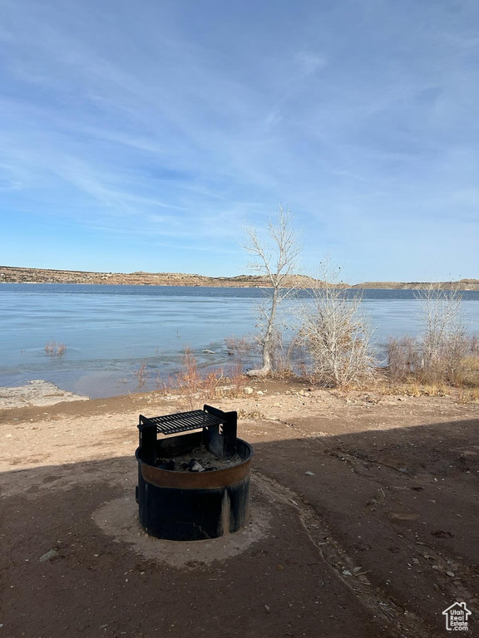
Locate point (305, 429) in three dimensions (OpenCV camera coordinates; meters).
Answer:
(1.15, 1.93, 7.55)

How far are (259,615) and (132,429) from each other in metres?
4.99

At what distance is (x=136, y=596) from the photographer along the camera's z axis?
10.3ft

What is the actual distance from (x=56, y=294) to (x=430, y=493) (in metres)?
74.4

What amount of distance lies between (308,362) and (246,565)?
14.0 metres

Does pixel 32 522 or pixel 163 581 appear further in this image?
pixel 32 522

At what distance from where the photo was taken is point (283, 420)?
8.09m

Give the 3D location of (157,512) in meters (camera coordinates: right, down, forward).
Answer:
(-0.71, 1.69, 3.77)

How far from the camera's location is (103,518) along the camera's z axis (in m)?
4.22

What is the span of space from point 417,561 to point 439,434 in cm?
413

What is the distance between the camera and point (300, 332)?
13820mm

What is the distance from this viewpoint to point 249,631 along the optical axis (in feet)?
9.23

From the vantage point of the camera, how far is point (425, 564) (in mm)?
3625

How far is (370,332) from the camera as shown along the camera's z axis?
50.1 feet

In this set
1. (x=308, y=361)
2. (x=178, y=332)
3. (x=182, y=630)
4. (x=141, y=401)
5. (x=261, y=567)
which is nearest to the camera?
(x=182, y=630)

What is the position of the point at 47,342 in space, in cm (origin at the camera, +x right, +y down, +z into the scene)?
(-901, 111, 2038)

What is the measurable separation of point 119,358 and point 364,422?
12.0 meters

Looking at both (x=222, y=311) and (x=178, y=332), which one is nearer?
(x=178, y=332)

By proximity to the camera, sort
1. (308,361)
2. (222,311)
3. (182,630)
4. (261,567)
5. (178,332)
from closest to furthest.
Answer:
(182,630)
(261,567)
(308,361)
(178,332)
(222,311)

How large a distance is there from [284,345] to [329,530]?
1612cm

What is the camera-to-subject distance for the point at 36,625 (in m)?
2.87

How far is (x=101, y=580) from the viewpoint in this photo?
3309 millimetres

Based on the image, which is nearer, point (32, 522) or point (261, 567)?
point (261, 567)
